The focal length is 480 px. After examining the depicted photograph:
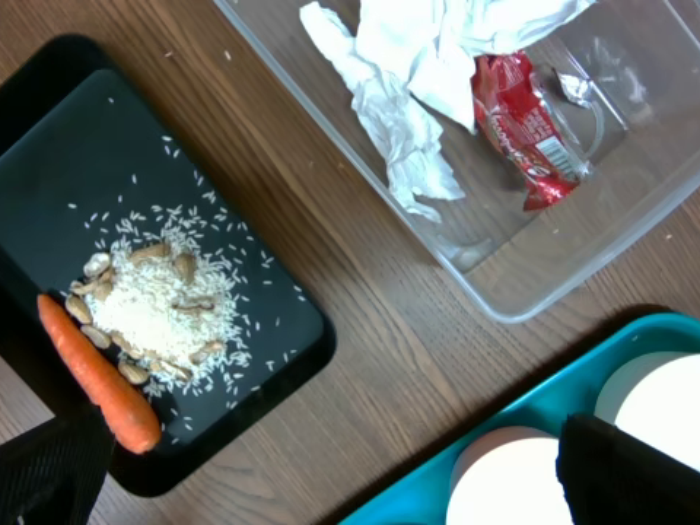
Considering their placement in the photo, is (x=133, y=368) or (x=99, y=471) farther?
(x=133, y=368)

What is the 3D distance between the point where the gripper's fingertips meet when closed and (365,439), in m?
0.281

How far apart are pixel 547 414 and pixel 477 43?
0.864ft

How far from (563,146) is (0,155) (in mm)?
389

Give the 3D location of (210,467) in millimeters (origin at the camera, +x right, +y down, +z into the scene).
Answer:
(-107, 157, 358)

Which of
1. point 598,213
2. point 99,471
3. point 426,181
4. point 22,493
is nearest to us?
point 22,493

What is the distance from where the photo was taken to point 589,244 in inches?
13.61

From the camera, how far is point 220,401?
348mm

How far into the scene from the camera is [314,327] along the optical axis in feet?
1.133

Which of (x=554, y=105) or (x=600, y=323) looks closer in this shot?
(x=554, y=105)

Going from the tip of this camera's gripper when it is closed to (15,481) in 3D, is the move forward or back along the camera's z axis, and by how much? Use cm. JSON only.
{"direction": "back", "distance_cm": 2.8}

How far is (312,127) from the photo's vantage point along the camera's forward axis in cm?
33.2

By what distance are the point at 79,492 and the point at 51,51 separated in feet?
0.993

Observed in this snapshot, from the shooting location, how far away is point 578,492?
0.090 metres

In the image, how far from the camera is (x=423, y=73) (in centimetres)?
29.5

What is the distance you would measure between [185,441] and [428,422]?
18.3cm

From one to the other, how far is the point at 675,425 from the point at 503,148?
0.213 m

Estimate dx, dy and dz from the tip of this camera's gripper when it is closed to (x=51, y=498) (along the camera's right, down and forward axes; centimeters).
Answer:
(-4.6, 0.6, -1.8)

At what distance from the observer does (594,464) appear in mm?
85

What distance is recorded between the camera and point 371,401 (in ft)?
1.163

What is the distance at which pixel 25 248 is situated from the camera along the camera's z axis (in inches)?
13.05

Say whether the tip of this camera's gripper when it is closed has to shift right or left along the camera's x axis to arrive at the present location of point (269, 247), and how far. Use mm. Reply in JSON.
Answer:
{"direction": "left", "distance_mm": 54}

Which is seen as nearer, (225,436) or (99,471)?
(99,471)

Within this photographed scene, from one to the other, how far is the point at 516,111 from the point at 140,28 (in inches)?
10.30

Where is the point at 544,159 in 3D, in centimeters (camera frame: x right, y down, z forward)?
(12.1, -6.4, 29.8)

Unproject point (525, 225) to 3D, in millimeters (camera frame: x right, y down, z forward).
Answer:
(126, -27, 343)

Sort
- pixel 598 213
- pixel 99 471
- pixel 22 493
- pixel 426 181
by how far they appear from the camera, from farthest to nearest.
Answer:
pixel 598 213, pixel 426 181, pixel 99 471, pixel 22 493
